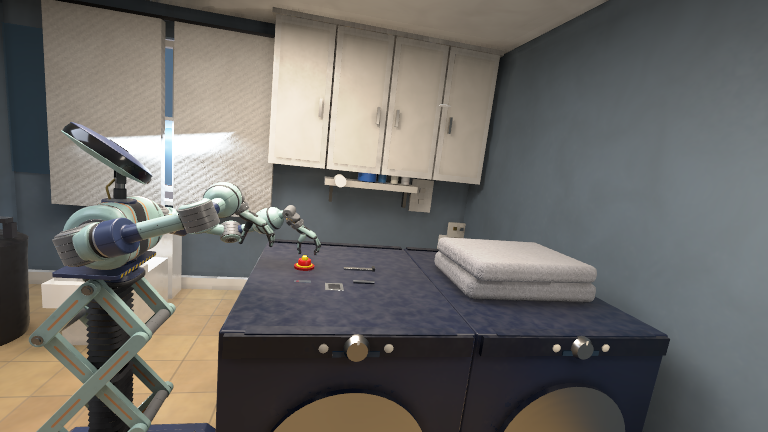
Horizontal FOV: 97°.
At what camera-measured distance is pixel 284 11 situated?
2.842 m

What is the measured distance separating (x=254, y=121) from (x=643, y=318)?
3196 millimetres

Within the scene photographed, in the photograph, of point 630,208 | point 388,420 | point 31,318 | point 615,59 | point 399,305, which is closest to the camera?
point 388,420

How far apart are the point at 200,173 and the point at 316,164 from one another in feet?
3.512

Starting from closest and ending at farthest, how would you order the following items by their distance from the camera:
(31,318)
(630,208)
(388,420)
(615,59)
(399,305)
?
(388,420) → (399,305) → (630,208) → (615,59) → (31,318)

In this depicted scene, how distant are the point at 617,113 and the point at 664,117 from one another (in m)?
0.298

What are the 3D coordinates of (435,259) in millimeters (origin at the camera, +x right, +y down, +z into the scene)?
(296, 250, 1977)

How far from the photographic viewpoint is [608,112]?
6.783 ft

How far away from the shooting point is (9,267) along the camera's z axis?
2.259 m

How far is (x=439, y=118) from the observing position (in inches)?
130.72

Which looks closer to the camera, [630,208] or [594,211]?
[630,208]

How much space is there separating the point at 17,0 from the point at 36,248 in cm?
211.5

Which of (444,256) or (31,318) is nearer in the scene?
(444,256)

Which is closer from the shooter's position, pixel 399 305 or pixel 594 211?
pixel 399 305

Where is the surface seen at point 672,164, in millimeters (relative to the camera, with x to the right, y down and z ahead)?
(1402, -250, 1672)

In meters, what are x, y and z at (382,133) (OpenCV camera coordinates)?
(-0.014, -0.766, 3.196)

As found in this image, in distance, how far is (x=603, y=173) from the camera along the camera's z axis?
2.069 meters

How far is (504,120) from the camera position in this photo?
127.07 inches

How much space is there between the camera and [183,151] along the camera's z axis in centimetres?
309.5

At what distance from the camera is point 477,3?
2.366 metres

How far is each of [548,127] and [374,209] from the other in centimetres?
184.9

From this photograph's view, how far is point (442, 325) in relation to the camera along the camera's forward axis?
50.72 inches

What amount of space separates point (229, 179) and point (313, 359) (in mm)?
2521
